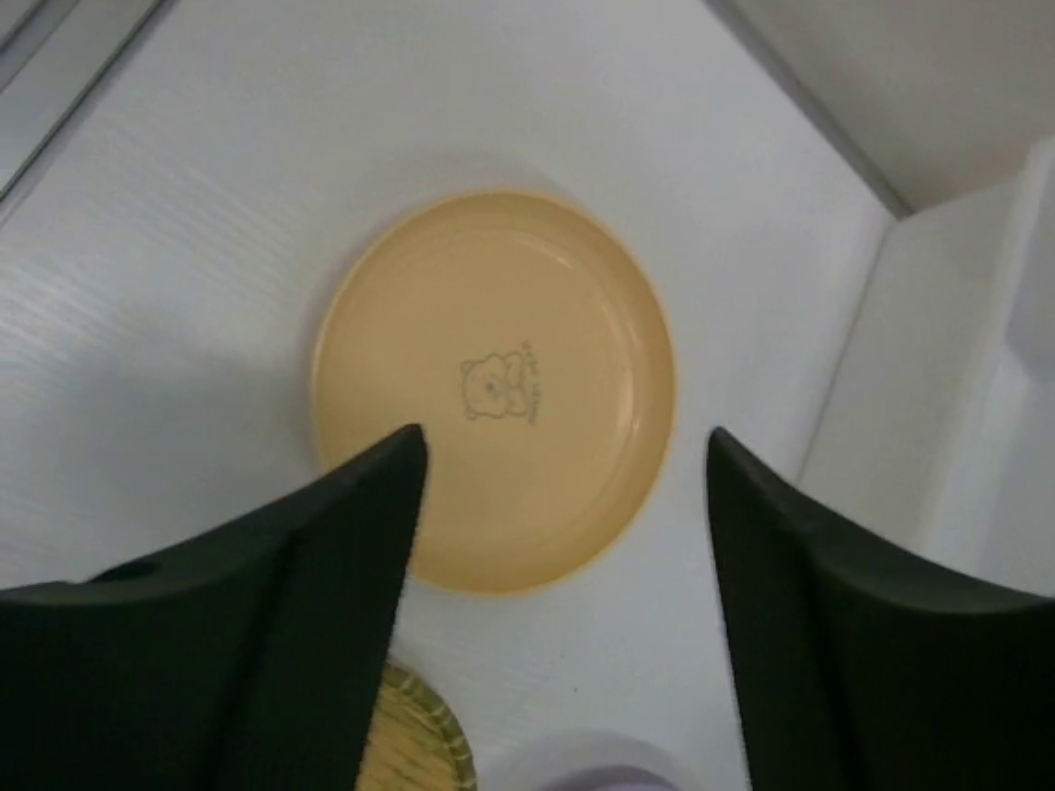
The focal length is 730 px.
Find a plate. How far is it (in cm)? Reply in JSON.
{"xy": [498, 325], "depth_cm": 37.2}
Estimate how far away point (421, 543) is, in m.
0.341
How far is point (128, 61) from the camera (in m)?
0.288
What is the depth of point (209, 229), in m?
0.301
